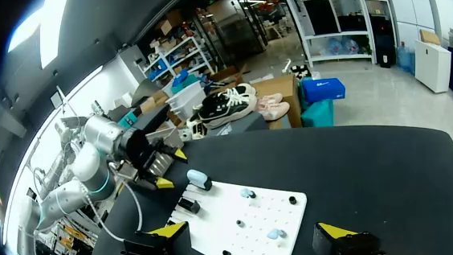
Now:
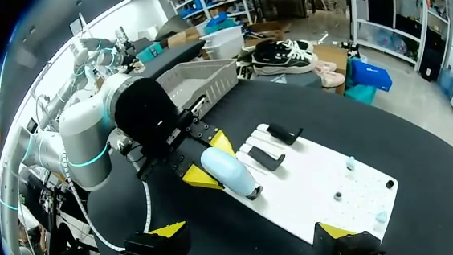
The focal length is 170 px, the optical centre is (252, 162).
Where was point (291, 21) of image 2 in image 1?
[248, 60]
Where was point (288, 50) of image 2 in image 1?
[227, 99]
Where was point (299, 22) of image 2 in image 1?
[258, 59]
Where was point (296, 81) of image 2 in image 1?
[238, 127]
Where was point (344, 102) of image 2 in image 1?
[260, 136]
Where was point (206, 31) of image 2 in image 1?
[173, 91]
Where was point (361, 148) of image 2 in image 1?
[269, 175]
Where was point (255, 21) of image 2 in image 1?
[216, 70]
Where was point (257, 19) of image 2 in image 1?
[218, 67]
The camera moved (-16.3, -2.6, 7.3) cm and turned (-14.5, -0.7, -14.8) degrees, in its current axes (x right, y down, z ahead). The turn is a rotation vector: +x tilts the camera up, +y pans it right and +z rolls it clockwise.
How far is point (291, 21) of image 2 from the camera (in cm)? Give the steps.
Same point in image 1: (248, 60)
Lens distortion: too large to triangulate
Depth by eye ≈ 311.2 cm
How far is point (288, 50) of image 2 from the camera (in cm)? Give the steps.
Same point in image 1: (227, 99)
Lens distortion: too large to triangulate
Depth by eye ≈ 61.5 cm
